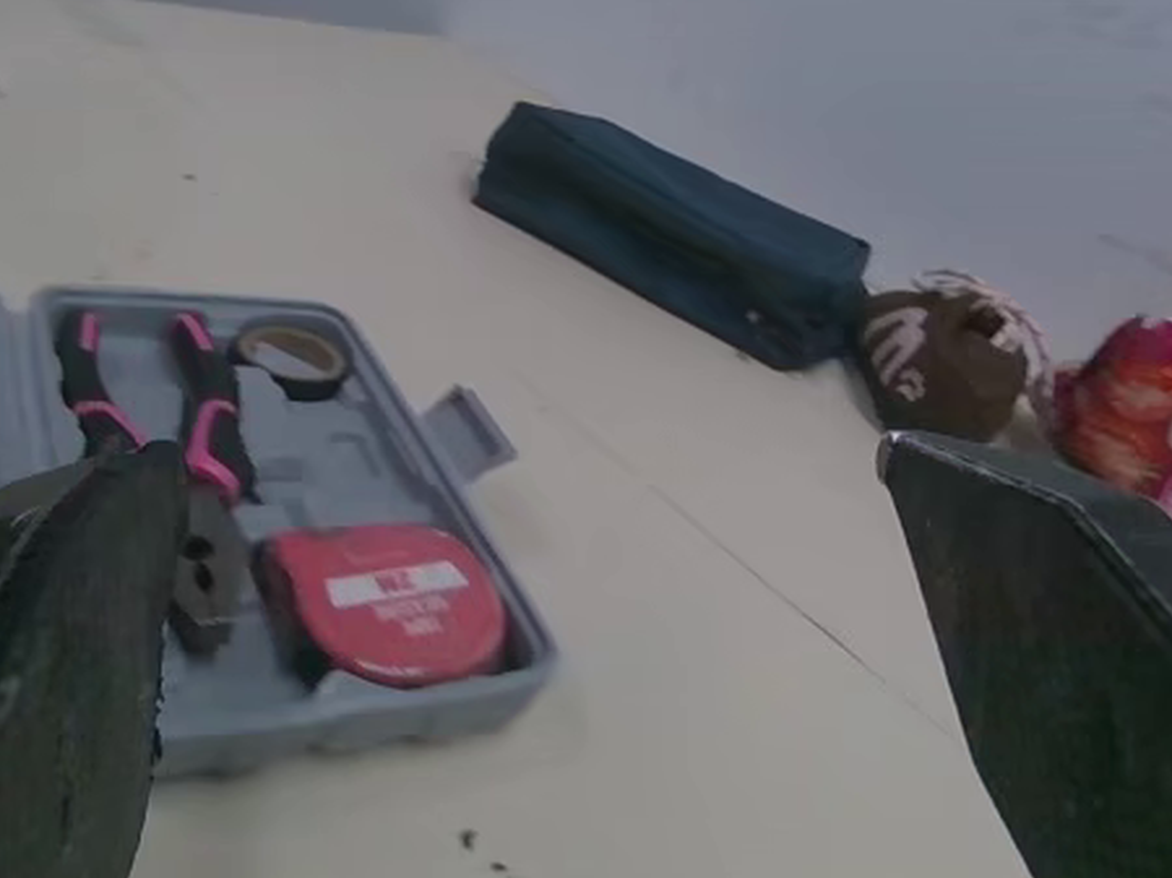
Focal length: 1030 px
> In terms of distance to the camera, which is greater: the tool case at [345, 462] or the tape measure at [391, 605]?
The more distant is the tool case.
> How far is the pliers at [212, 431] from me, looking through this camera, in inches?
Depth: 12.3 in.
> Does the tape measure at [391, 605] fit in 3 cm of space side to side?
no
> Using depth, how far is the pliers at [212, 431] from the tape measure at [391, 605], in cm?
About 8.5 cm, straight-line.
